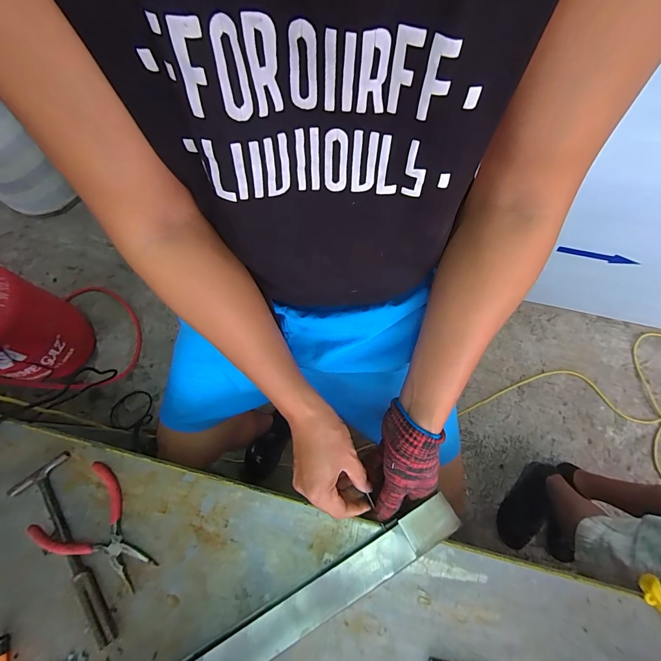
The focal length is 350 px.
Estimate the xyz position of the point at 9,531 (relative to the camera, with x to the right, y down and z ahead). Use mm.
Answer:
(-404, 253, 451)

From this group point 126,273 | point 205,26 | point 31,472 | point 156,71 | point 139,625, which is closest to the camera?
point 205,26

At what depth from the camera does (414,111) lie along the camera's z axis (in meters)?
0.221

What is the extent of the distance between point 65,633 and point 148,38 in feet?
1.938

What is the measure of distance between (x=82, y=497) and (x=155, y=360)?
3.007 feet

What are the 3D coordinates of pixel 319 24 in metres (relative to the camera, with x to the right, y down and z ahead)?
(-0.005, -0.155, 0.179)

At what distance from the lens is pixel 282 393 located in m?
0.379

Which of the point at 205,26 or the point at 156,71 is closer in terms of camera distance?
the point at 205,26

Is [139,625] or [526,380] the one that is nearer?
[139,625]

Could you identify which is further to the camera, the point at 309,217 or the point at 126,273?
the point at 126,273

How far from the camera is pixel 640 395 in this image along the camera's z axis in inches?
45.65

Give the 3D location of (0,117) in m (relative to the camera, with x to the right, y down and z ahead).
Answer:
(-1.143, -0.741, 1.246)

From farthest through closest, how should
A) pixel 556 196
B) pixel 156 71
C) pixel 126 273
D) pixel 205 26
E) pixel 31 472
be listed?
pixel 126 273 > pixel 31 472 > pixel 556 196 > pixel 156 71 > pixel 205 26

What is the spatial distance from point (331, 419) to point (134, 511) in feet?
0.926

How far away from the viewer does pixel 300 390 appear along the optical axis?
0.384 m

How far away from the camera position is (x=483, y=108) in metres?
0.212

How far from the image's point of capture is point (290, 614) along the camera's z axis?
38.7 centimetres

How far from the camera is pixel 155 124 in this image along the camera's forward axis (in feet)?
0.781

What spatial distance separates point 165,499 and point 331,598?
0.233 metres

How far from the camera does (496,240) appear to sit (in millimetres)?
323

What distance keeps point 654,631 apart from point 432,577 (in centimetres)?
24.0

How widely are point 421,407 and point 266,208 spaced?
253 mm

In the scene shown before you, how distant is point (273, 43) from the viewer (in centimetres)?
19.4
